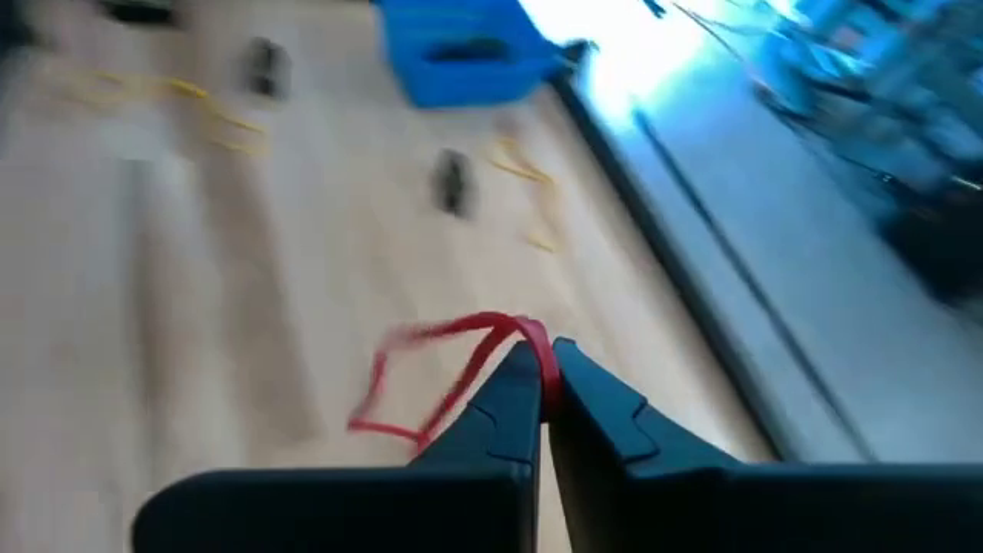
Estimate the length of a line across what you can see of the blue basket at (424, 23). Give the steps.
Actual span ≈ 16.9 cm
Edge pixels: (386, 53), (558, 53)
Apparent span = 558 - 386 = 172 px
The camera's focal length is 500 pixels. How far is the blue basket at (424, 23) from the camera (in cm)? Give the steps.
Distance from the camera = focal length · actual span / apparent span = 500 · 16.9 / 172 = 49.1 cm
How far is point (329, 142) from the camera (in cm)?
41.8
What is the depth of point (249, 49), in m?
0.444
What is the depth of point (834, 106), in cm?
283.3
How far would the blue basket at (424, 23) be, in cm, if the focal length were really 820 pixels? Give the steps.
Distance from the camera = focal length · actual span / apparent span = 820 · 16.9 / 172 = 80.6 cm
